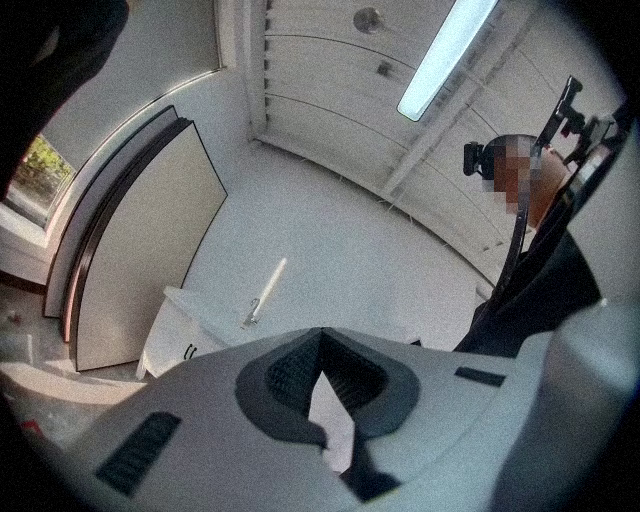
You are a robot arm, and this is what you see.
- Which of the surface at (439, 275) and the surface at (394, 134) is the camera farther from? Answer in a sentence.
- Of the pair the surface at (439, 275) and the surface at (394, 134), the one farther out is the surface at (439, 275).
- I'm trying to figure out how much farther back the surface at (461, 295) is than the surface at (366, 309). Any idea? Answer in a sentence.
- The front-to-back separation from the surface at (366, 309) back to the surface at (461, 295) is 0.33 meters.
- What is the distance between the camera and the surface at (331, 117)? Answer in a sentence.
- The camera sees the surface at (331, 117) at a depth of 1.37 meters.
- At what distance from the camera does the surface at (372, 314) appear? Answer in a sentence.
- The distance between the lens and the surface at (372, 314) is 1.47 meters.
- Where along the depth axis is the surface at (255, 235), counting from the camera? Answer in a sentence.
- From the viewpoint of this photo, the surface at (255, 235) is 1.49 meters away.
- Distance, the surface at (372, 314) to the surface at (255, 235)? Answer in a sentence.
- In the real scene, the surface at (372, 314) and the surface at (255, 235) are separated by 1.47 meters, point to point.
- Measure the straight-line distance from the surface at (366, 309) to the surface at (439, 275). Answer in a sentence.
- The surface at (366, 309) and the surface at (439, 275) are 1.27 meters apart.
